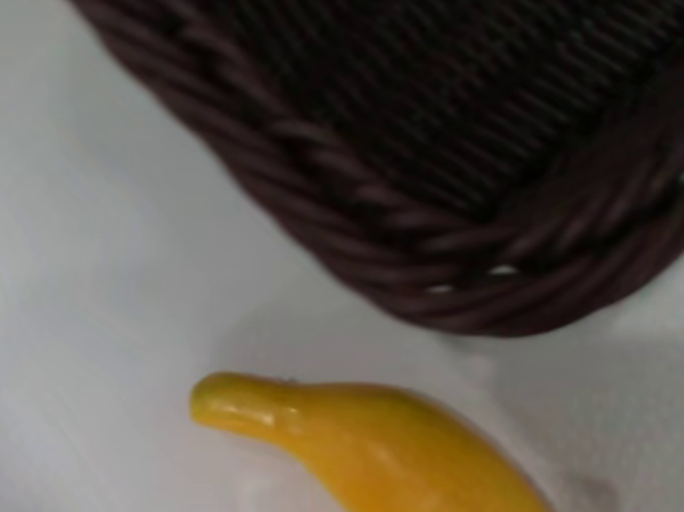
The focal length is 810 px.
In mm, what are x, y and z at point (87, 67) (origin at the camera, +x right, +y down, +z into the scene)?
(-81, -60, 261)

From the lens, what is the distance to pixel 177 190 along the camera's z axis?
249 millimetres

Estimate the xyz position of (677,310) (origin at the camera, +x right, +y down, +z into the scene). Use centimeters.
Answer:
(9.6, 1.6, 23.7)

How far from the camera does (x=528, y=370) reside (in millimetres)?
231

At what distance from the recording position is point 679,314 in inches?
9.32

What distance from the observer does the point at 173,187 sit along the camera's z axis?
250 mm

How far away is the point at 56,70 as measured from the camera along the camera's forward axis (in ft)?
0.853

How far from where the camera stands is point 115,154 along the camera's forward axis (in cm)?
25.2

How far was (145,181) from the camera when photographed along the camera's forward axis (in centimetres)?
25.0

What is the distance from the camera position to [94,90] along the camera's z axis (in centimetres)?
25.8

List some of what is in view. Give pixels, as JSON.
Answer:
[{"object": "banana", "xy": [420, 480]}]
